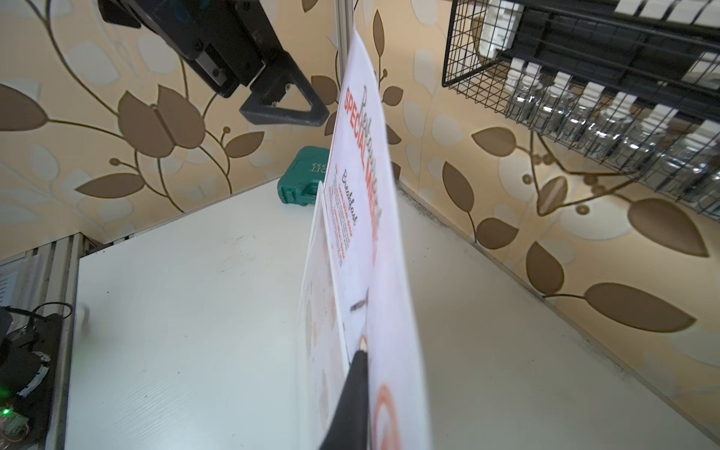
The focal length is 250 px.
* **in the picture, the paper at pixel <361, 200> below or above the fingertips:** above
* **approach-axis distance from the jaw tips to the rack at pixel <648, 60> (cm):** 13.4
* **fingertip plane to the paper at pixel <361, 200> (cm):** 4.4
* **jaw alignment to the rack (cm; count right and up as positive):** (18.8, 10.2)
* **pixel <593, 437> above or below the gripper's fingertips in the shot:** below
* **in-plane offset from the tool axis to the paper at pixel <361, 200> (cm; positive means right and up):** (-0.3, 4.4)
